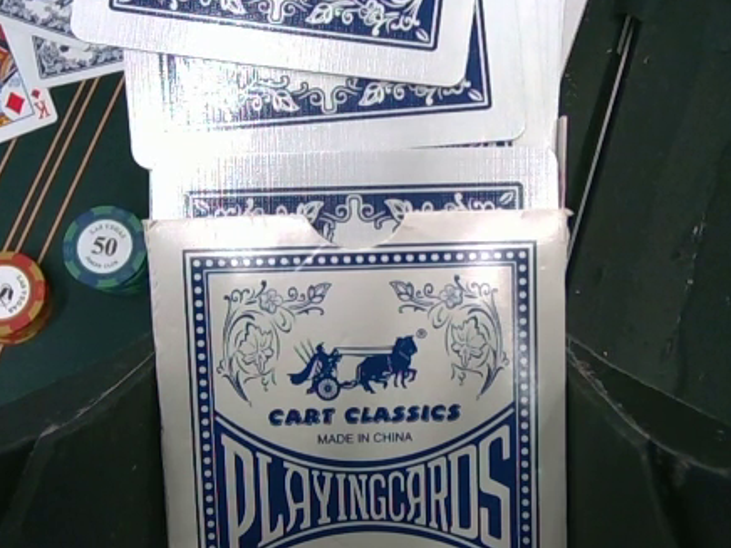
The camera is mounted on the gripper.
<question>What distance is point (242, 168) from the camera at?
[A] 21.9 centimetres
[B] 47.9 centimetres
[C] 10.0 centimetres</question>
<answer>C</answer>
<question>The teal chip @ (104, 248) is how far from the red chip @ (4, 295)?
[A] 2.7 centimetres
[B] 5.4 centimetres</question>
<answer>B</answer>
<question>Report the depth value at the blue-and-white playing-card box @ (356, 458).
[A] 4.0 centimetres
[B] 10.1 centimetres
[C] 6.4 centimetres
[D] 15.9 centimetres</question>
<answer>B</answer>
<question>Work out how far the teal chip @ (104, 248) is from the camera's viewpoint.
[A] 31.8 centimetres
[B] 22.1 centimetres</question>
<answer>A</answer>
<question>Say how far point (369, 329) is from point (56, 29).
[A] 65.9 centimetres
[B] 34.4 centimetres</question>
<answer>B</answer>
